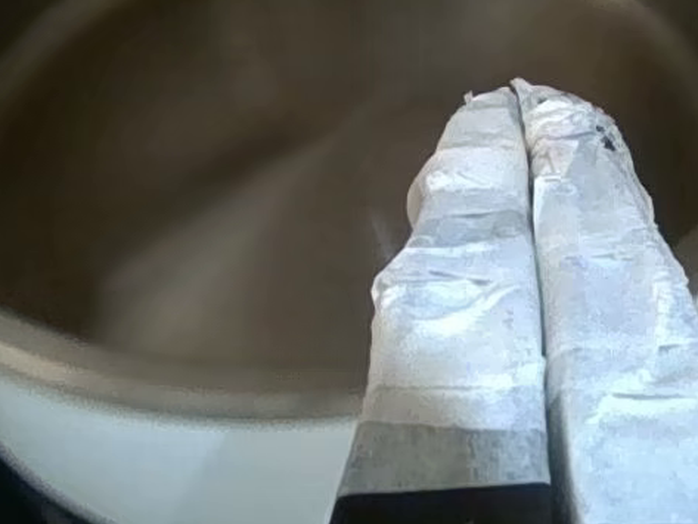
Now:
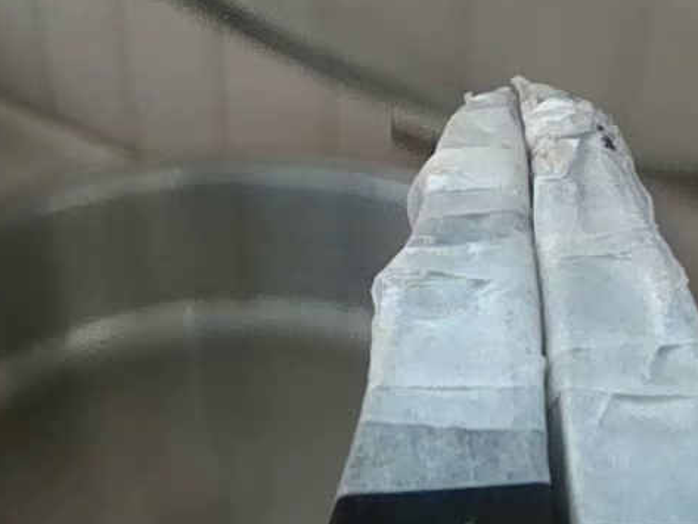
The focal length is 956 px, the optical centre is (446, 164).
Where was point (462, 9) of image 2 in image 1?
out of view
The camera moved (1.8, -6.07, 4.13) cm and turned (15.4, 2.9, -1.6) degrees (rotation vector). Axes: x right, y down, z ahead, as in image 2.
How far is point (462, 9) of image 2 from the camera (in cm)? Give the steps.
Same point in image 1: out of view, so can't triangulate
Estimated depth ≈ 41.7 cm
